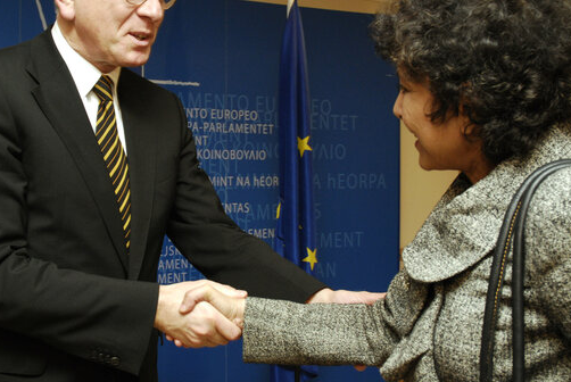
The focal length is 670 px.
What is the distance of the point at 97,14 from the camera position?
1.51 m

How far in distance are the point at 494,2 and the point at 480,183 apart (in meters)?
0.27

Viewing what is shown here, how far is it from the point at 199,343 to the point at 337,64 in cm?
310

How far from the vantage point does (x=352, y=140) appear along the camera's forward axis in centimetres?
439

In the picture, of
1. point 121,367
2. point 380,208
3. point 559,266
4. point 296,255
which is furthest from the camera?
point 380,208

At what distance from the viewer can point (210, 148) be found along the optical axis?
3854 mm

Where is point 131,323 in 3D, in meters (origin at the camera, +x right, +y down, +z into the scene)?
(-0.31, 0.27, 1.33)

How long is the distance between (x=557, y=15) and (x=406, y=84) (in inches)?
9.9

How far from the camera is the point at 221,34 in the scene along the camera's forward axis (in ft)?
12.8

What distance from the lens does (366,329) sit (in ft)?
4.50

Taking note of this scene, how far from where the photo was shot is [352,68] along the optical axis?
174 inches

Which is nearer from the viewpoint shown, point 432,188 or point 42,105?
point 42,105

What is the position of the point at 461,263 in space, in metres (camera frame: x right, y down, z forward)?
(0.26, 0.11, 1.03)

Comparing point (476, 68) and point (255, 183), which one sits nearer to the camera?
point (476, 68)

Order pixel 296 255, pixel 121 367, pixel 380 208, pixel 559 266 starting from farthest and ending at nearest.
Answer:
1. pixel 380 208
2. pixel 296 255
3. pixel 121 367
4. pixel 559 266

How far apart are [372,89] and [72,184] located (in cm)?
332

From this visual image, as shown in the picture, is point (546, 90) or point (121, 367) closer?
point (546, 90)

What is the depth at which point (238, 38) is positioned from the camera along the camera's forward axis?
397 centimetres

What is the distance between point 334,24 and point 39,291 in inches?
134

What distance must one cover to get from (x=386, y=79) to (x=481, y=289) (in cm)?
370

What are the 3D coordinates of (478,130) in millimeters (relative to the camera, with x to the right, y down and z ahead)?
(302, -96, 1080)

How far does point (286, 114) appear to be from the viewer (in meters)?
3.83

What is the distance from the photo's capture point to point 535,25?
39.9 inches
